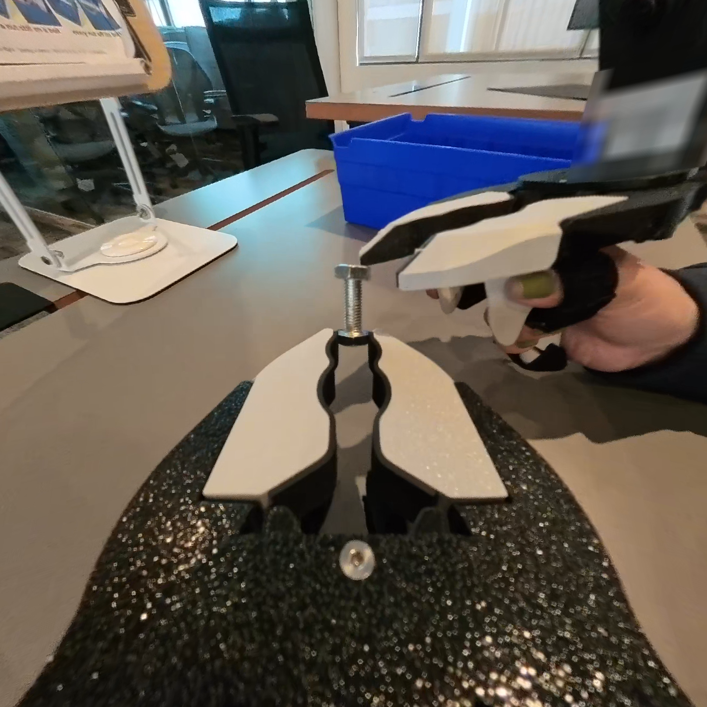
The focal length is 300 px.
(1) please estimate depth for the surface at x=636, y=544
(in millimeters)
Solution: About 144 millimeters.
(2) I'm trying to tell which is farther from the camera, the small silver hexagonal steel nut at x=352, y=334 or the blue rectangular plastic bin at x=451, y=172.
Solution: The blue rectangular plastic bin.
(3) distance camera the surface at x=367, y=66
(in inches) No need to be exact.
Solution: About 132 inches.
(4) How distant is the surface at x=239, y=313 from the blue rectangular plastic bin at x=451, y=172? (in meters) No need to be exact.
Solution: About 0.26 meters.
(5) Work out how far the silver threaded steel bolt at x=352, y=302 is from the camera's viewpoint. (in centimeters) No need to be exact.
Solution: About 12 centimeters.
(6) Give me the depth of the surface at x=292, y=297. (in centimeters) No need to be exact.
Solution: About 30 centimeters.
